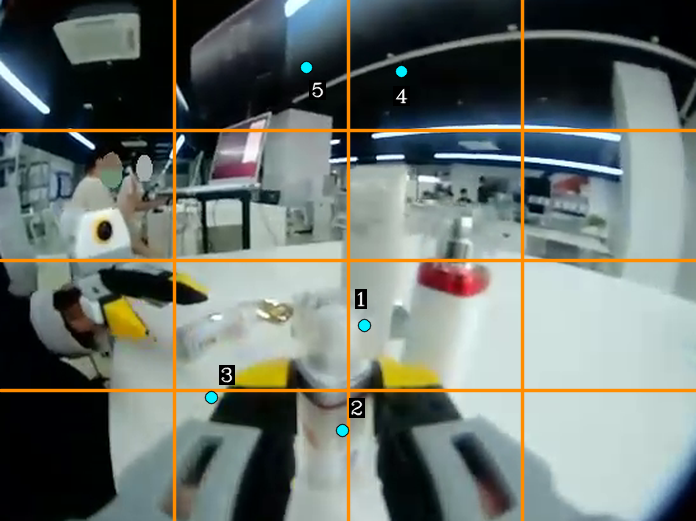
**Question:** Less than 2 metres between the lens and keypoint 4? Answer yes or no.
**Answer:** no

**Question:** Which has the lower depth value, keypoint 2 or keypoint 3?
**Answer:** keypoint 2

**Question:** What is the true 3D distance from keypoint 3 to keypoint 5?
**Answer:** about 3.99 metres

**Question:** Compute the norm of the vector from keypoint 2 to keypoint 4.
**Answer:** about 3.95 metres

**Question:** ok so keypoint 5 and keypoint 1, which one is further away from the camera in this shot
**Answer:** keypoint 5

